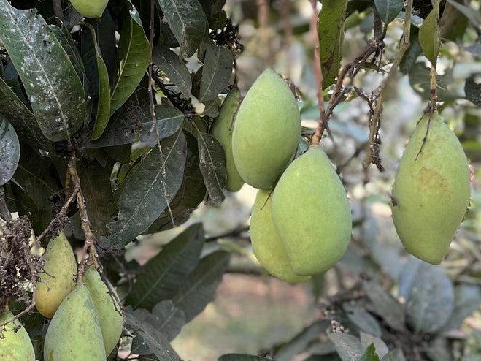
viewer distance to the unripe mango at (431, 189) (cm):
87.4
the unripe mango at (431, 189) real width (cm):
5.4
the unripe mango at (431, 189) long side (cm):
10.4
